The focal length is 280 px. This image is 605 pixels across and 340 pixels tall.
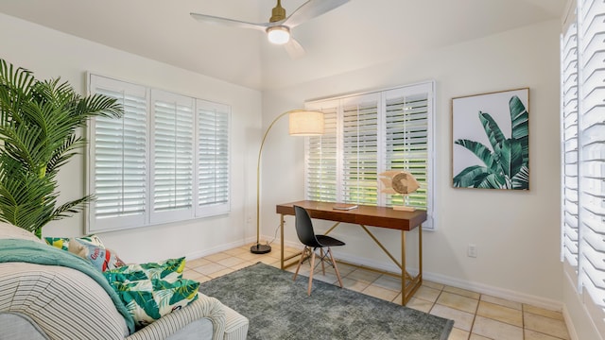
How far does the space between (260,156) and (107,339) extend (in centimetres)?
393

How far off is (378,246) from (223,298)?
1888 millimetres

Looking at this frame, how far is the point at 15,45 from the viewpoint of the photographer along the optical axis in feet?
8.18

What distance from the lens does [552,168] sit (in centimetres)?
244

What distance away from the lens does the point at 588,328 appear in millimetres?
1633

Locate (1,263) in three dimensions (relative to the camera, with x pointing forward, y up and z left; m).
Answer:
(0.71, -0.24, 0.77)

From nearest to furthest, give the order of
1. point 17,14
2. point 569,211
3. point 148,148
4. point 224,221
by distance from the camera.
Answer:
point 569,211 → point 17,14 → point 148,148 → point 224,221

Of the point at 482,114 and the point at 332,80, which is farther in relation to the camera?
the point at 332,80

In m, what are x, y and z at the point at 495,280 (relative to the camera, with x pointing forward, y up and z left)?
(2.72, -1.09, -1.89)

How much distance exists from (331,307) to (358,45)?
2.84 m

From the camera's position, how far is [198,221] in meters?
3.90

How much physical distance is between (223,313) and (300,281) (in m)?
1.87

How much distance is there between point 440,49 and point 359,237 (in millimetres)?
2383

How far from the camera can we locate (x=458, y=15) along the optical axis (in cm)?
263

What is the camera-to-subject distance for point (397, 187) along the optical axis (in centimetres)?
302

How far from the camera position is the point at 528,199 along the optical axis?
2.55 meters

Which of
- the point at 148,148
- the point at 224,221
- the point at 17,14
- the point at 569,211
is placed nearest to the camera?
the point at 569,211

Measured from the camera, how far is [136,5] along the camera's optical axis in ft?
8.99

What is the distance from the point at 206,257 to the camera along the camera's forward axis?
3891mm

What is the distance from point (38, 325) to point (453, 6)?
3.38m

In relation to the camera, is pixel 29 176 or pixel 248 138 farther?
pixel 248 138

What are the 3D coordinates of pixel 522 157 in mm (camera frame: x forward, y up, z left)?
(2549, 117, -2017)

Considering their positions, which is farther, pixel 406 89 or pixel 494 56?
pixel 406 89
